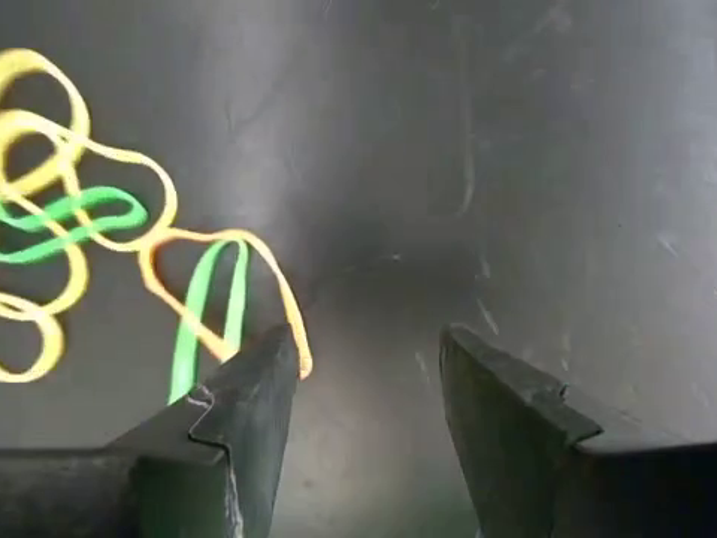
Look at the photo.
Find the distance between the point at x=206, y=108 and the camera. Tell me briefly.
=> Depth: 17.5 centimetres.
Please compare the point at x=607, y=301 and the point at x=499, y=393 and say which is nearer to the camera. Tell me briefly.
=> the point at x=499, y=393
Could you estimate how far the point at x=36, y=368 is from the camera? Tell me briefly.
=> Maybe 17.5 centimetres.
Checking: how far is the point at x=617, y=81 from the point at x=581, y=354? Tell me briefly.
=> Around 10.1 centimetres.
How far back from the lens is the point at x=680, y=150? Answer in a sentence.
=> It's 18.4 centimetres away.
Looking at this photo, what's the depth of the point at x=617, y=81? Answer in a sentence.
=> The point at x=617, y=81 sits about 18.2 centimetres away.
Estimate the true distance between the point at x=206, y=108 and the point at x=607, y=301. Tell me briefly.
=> About 16.5 centimetres.
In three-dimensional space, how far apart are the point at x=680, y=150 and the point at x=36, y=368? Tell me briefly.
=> About 25.3 centimetres, straight-line.
